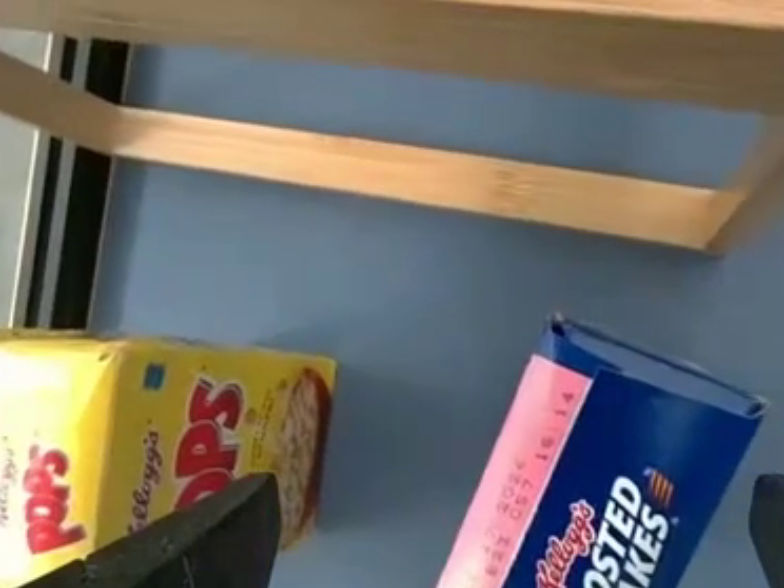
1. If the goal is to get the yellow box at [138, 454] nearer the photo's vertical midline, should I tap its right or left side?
left
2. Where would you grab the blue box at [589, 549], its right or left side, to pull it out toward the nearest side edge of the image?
right
